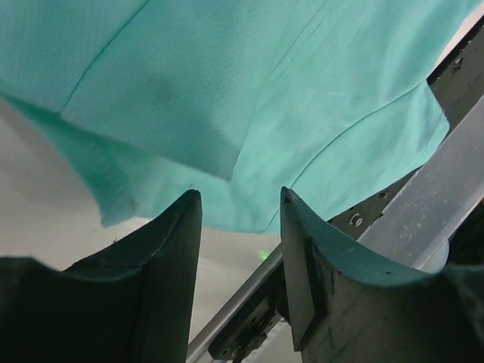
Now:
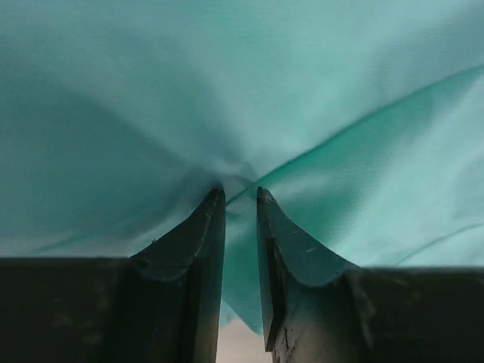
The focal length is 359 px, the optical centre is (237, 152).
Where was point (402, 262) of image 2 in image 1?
[315, 160]
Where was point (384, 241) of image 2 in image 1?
[294, 128]
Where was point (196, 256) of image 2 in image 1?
on the gripper
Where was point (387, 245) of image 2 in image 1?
[297, 135]
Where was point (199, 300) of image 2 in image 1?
on the gripper
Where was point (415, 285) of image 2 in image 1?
on the gripper
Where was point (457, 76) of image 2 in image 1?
out of view
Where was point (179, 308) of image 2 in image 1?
on the gripper
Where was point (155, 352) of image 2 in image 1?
on the gripper
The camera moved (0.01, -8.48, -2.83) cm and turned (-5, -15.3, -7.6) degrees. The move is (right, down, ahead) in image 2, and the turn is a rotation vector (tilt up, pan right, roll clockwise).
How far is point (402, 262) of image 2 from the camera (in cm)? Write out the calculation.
Same point in image 1: (315, 160)
Lens distortion: small
With the camera's turn undone = (315, 160) rotated by (5, 15.3, 7.6) degrees = (424, 146)
Parallax in y = 146 - 262 = -116 px
Pixels from centre = 146 - 152 = -6 px
Depth = (focal length * move down - pixels from centre * move ahead) / parallax = (359 * (-8.48) - (-6) * (-2.83)) / (-116) = (-3044.32 - 16.98) / (-116) = -3061.3 / (-116) = 26.4 cm
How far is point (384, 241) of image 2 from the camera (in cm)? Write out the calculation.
Same point in image 1: (294, 128)
Lens distortion: small
With the camera's turn undone = (294, 128) rotated by (5, 15.3, 7.6) degrees = (405, 108)
Parallax in y = 108 - 241 = -133 px
Pixels from centre = 108 - 152 = -44 px
Depth = (focal length * move down - pixels from centre * move ahead) / parallax = (359 * (-8.48) - (-44) * (-2.83)) / (-133) = (-3044.32 - 124.52) / (-133) = -3168.84 / (-133) = 23.8 cm
